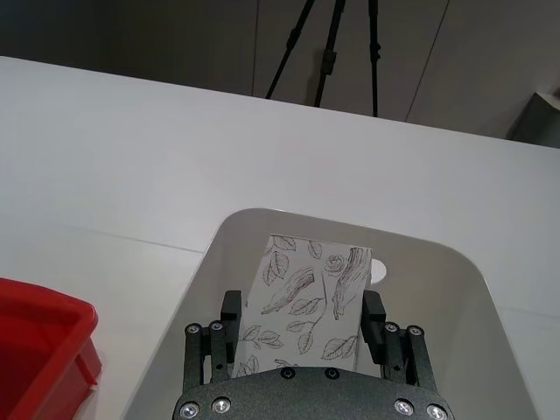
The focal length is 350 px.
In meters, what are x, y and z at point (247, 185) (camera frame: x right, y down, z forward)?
(-0.054, -0.042, 0.535)

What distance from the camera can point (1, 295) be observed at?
245mm

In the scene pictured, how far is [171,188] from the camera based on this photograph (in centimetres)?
50.9

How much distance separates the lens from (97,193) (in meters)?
0.483

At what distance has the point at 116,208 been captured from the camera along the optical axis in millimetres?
466

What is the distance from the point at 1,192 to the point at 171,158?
231mm

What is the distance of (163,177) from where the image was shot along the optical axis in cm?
52.5

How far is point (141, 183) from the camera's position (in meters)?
0.509

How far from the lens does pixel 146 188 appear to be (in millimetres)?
502

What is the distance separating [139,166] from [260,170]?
19.0 centimetres

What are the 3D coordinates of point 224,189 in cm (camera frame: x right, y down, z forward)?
(-8.7, -3.4, 52.2)

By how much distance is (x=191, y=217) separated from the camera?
471mm

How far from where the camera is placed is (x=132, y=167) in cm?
53.4

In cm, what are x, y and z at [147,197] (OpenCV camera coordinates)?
(-19.1, -2.1, 48.9)
